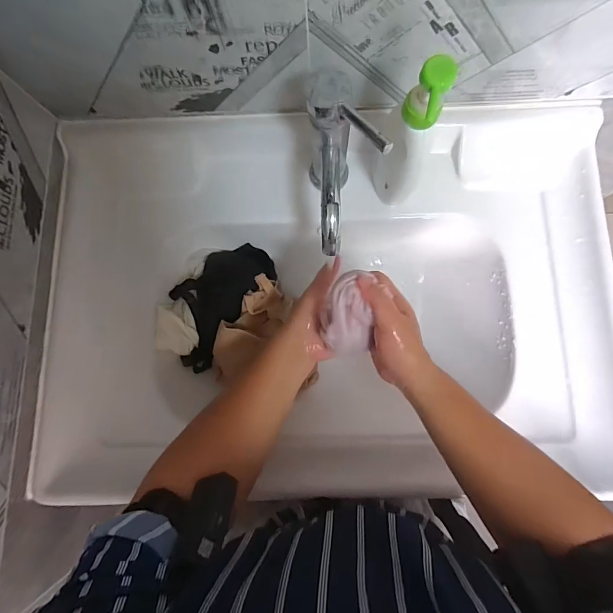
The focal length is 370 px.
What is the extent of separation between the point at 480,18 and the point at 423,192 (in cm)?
22.4

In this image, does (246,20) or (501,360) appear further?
(501,360)

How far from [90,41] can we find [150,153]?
14.3 cm

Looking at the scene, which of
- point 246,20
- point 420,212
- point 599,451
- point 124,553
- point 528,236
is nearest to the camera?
point 124,553

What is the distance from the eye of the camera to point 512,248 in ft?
1.599

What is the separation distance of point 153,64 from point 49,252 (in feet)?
0.877

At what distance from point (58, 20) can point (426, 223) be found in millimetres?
490

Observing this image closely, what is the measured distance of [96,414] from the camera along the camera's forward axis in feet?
1.609

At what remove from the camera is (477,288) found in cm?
52.0

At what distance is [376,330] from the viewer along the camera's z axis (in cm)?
36.1

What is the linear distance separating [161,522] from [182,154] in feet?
1.422

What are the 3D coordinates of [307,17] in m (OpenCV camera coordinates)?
(0.001, -0.274, 0.333)

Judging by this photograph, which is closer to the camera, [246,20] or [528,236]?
[246,20]

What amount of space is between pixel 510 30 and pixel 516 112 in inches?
5.84

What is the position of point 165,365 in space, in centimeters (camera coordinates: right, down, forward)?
(-19.1, 7.9, 51.0)

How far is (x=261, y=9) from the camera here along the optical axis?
12.87 inches

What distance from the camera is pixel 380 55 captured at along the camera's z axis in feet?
1.240

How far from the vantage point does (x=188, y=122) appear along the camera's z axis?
48.2cm

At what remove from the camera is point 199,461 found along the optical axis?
13.94 inches

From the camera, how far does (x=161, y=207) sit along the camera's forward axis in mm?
517

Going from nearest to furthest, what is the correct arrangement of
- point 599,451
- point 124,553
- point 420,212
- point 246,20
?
1. point 124,553
2. point 246,20
3. point 599,451
4. point 420,212

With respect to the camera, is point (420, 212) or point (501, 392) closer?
point (501, 392)

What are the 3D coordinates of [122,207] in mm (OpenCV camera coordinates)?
(-253, -139, 507)
